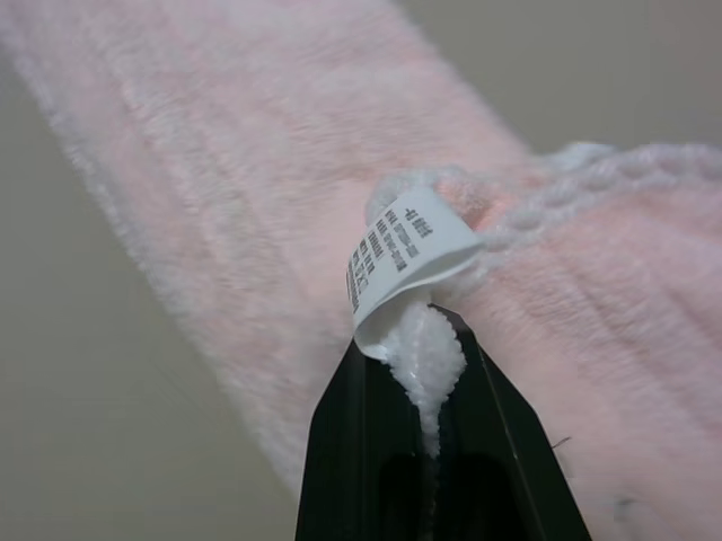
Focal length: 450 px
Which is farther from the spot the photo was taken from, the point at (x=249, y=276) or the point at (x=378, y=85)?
the point at (x=378, y=85)
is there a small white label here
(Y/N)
Y
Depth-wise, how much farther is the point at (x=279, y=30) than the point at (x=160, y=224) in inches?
1.4 in
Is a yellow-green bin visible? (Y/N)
N
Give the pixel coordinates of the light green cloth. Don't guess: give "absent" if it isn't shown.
absent
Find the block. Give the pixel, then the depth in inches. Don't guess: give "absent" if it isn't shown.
absent
